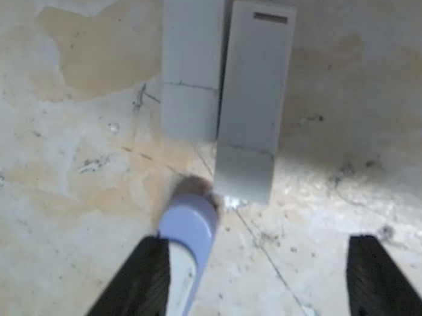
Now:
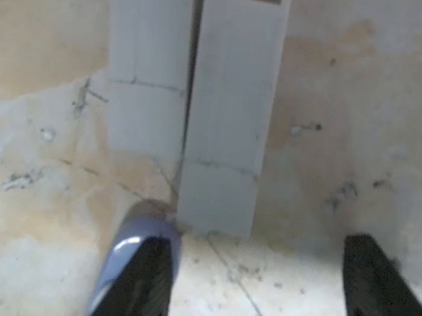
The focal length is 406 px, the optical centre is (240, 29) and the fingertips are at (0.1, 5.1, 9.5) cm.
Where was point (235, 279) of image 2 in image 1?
[259, 245]
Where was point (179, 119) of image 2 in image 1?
[213, 113]
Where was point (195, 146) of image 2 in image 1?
[226, 133]
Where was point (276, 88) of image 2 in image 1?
[286, 87]
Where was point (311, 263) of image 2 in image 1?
[320, 231]
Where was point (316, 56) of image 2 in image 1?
[317, 62]
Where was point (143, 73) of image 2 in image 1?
[186, 77]
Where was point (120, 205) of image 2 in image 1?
[168, 184]
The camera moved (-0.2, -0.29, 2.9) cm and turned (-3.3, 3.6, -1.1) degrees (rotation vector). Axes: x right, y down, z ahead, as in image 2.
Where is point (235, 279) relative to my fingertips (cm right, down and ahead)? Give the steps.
In image 1: (259, 245)
Lens distortion: small
Corrected for the turn = (259, 245) rotated by (3.3, -3.6, 1.1) degrees = (229, 216)
Shift in y = 216 - 279 = -63 px
Pixels from centre = 216 - 29 = 187 px
Depth = (focal length * move down - pixels from centre * move ahead) / shift = (406 * (-0.29) - 187 * 2.9) / (-63) = (-117.74 - 542.3) / (-63) = -660.04 / (-63) = 10.5 cm
Right of the camera ≈ -0.1 cm
Down from the camera ≈ 6.1 cm
Offset = (right, down, depth) - fingertips = (-0.1, 6.1, 10.5) - (0.1, 5.1, 9.5) = (-0.2, 1.0, 1.0) cm
Between the fingers? maybe
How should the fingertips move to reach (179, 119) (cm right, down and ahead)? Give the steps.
In image 1: (213, 113)
Lens distortion: small
Corrected for the turn = (213, 113) rotated by (3.3, -3.6, 1.1) degrees = (186, 89)
Shift in y = 89 - 119 = -30 px
Pixels from centre = 89 - 29 = 60 px
Depth = (focal length * move down - pixels from centre * move ahead) / shift = (406 * (-0.29) - 60 * 2.9) / (-30) = (-117.74 - 174) / (-30) = -291.74 / (-30) = 9.7 cm
Right of the camera ≈ -1.5 cm
Down from the camera ≈ 2.0 cm
Offset = (right, down, depth) - fingertips = (-1.5, 2.0, 9.7) - (0.1, 5.1, 9.5) = (-1.6, -3.1, 0.2) cm
Between the fingers? no
